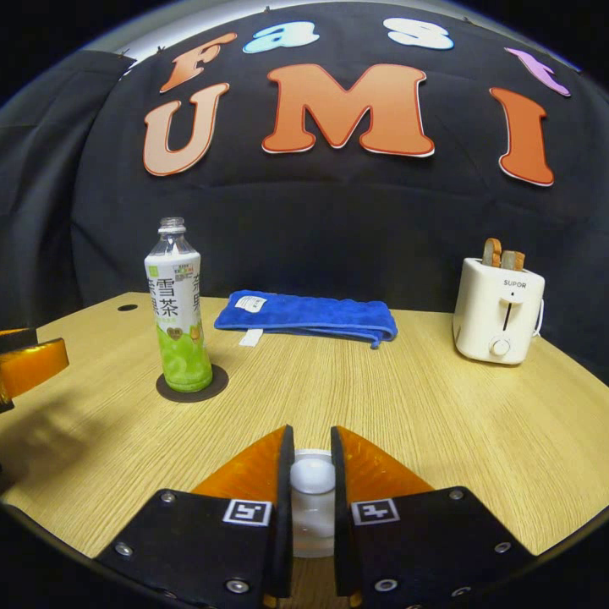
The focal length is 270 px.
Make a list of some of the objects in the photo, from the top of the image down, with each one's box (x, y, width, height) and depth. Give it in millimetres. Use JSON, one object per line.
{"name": "orange letter", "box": [143, 83, 86, 93], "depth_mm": 553}
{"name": "green tea bottle", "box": [145, 217, 67, 175], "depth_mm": 229}
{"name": "white toaster", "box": [453, 258, 92, 107], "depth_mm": 328}
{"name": "blue towel", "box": [214, 290, 183, 58], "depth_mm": 481}

